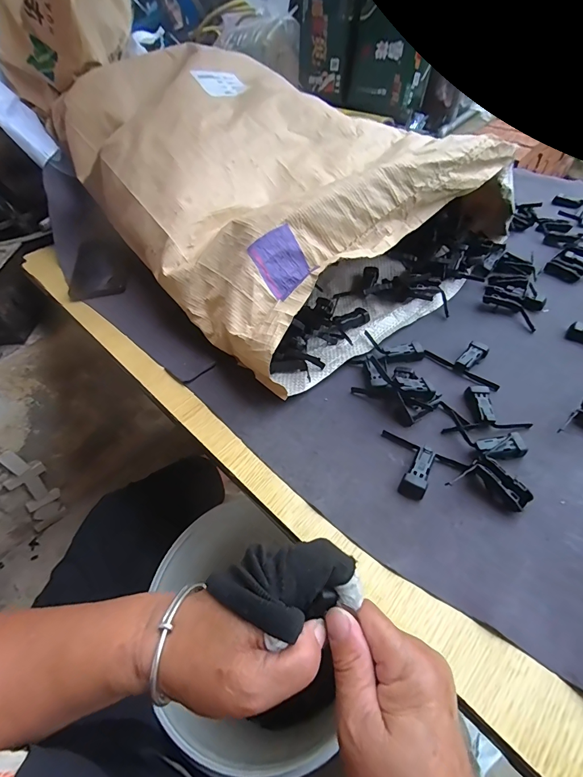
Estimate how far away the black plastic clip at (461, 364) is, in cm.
40.3
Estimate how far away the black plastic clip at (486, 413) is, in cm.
35.4
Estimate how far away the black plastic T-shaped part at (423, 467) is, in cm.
31.7
